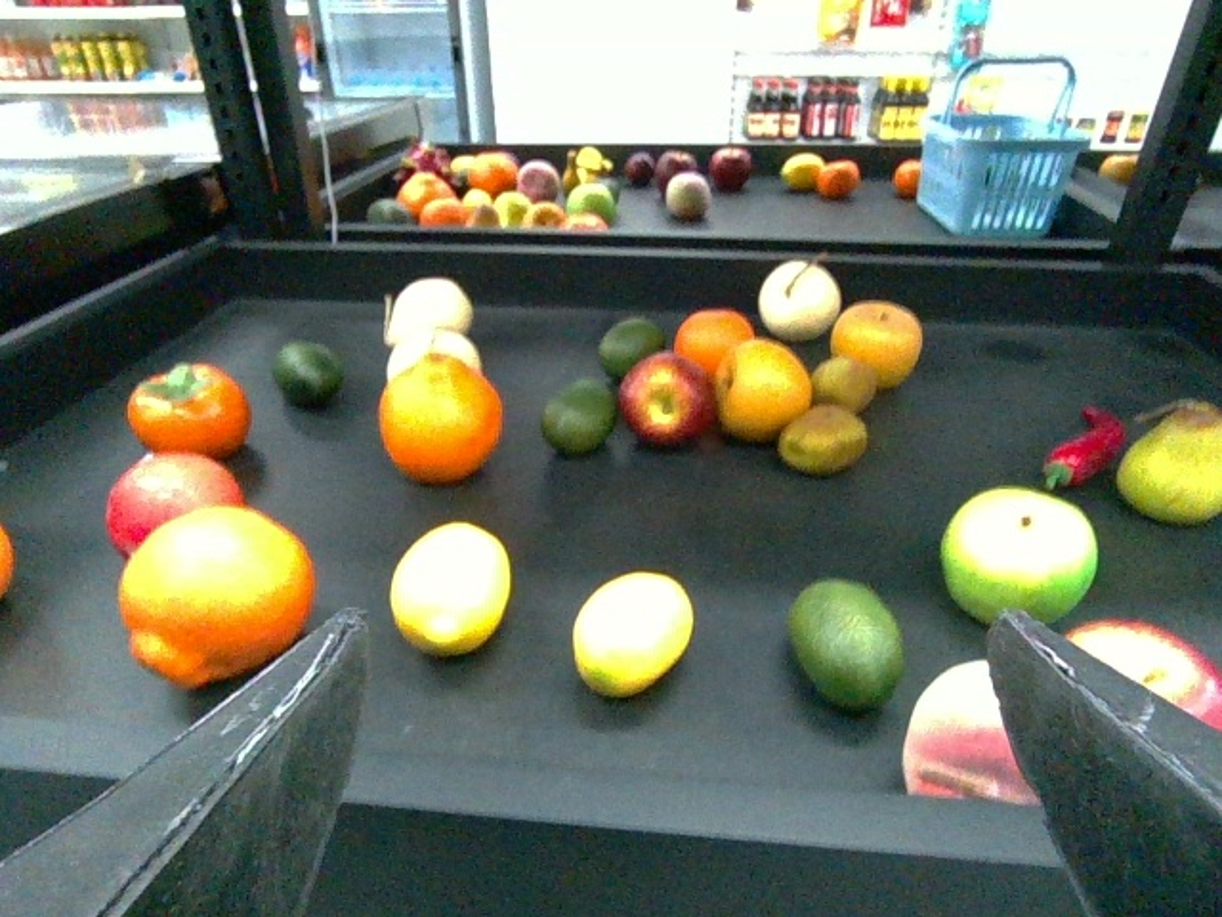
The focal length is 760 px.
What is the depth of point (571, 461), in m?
0.66
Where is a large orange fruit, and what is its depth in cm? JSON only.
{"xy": [214, 591], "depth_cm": 39.6}
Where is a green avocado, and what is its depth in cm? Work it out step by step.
Location: (848, 642)
Endpoints: (805, 591), (890, 696)
Size in the image = sqrt((890 - 805)**2 + (696 - 591)**2) = 135 px
Real size ~ 7.3 cm
Depth = focal length * real size / size in the image = 760 * 7.3 / 135 = 41.1 cm
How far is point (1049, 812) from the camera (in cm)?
8.9
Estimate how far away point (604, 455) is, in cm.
67.0
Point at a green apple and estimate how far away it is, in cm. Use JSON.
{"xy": [1018, 551], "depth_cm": 44.4}
